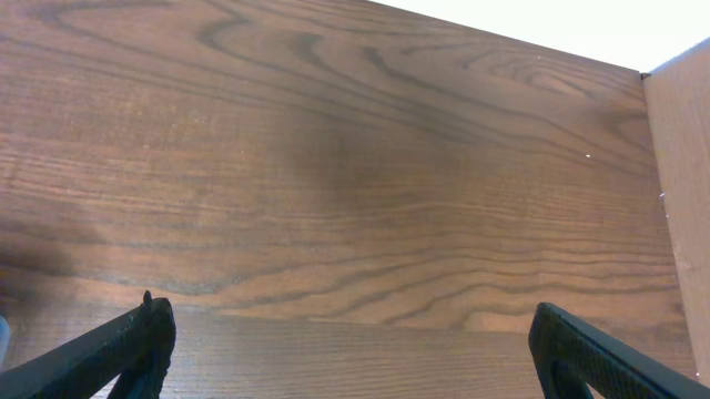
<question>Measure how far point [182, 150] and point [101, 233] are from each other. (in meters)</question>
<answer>0.093m</answer>
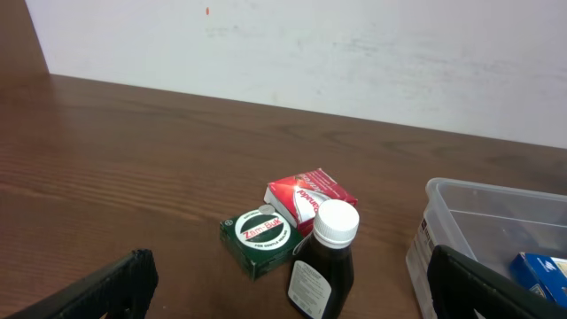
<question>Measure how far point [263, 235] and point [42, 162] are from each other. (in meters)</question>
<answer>0.319m</answer>
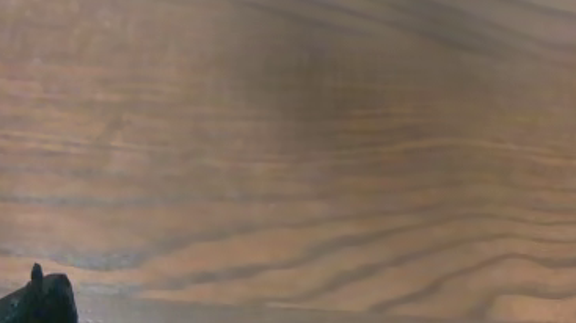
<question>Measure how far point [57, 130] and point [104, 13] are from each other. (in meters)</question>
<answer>0.083m</answer>
